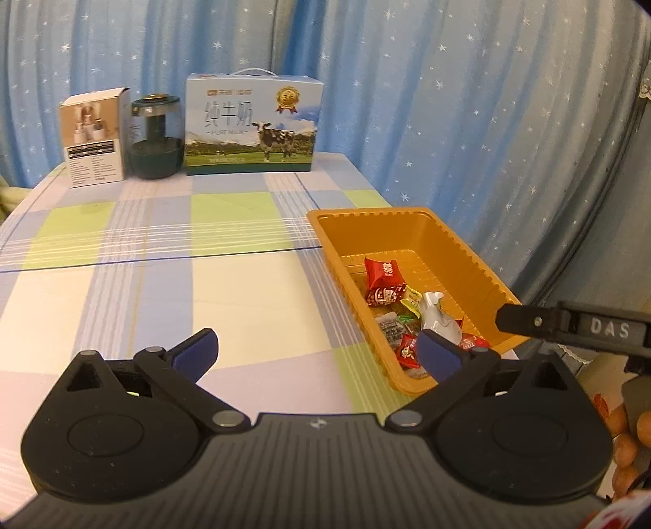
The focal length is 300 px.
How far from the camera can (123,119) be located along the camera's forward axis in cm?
46.4

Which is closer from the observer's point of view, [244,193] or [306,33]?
[244,193]

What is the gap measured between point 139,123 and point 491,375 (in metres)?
0.63

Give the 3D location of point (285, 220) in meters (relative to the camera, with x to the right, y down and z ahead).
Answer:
(-0.052, -0.061, 0.491)

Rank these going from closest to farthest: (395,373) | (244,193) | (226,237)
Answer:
(395,373), (226,237), (244,193)

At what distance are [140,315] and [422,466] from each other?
33.8 centimetres

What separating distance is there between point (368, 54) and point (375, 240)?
0.55 metres

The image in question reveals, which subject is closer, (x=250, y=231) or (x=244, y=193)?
(x=250, y=231)

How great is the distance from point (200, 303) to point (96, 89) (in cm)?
86.6

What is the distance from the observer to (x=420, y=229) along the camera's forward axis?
0.47 metres

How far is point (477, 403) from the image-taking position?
0.06m

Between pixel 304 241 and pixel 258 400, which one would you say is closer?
pixel 258 400

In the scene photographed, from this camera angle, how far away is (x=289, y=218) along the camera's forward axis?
19.53 inches

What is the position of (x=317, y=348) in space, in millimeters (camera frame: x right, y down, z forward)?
(0, 96, 313)

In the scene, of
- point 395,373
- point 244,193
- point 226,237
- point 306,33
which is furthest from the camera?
point 306,33

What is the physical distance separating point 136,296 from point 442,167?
2.813 feet

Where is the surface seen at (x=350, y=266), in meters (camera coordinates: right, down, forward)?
(0.046, 0.012, 0.425)

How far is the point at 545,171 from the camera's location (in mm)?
786

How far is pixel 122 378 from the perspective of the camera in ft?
0.25

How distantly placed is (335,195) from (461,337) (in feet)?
1.25

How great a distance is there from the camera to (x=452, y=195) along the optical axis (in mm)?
963

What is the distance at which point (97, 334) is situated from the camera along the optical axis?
26.4 cm

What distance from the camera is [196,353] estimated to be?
0.11 m
